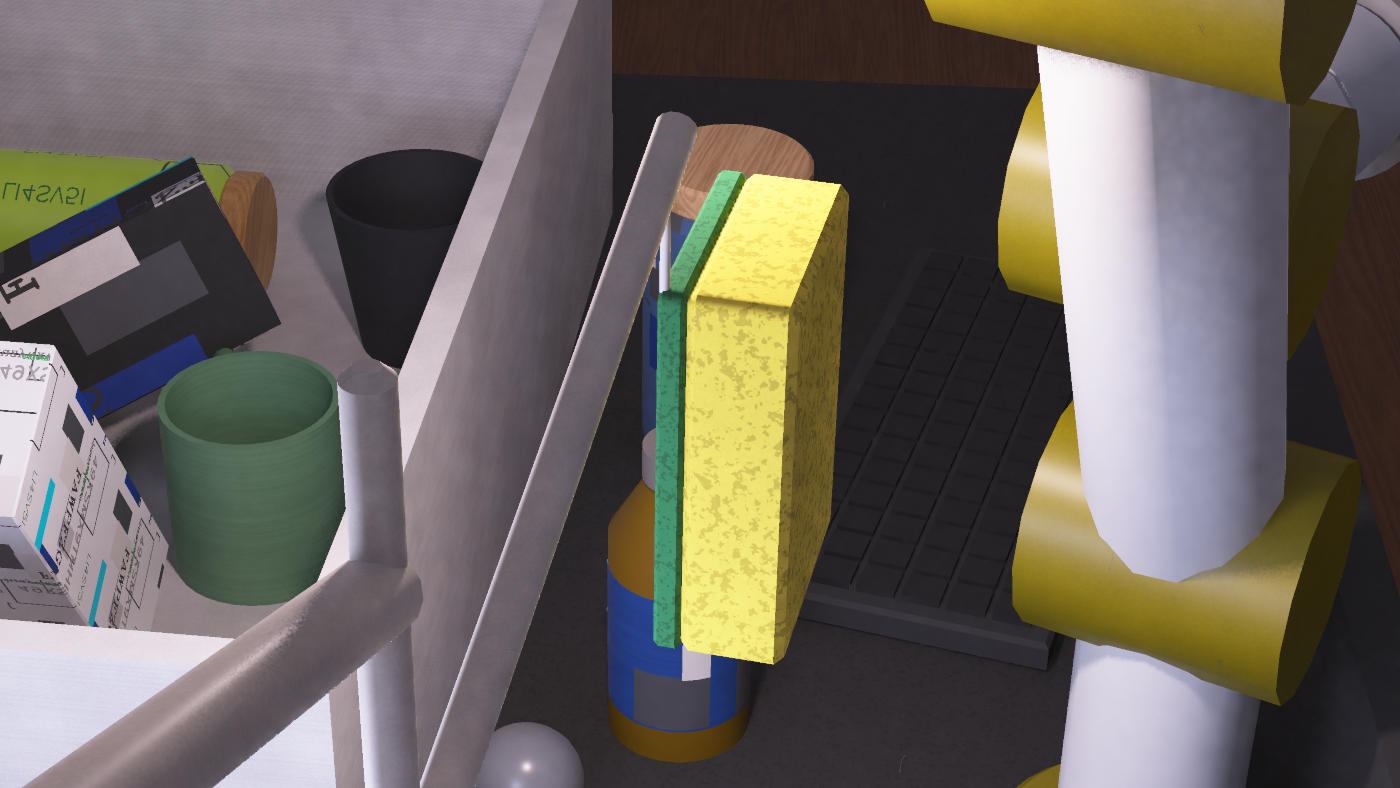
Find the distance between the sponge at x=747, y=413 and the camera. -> 52.7 cm.
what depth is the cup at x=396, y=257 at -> 115.8 cm.
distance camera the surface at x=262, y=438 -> 108.7 cm.
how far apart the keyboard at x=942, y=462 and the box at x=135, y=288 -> 35.7 cm.
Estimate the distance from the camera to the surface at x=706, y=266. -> 53.0 cm.
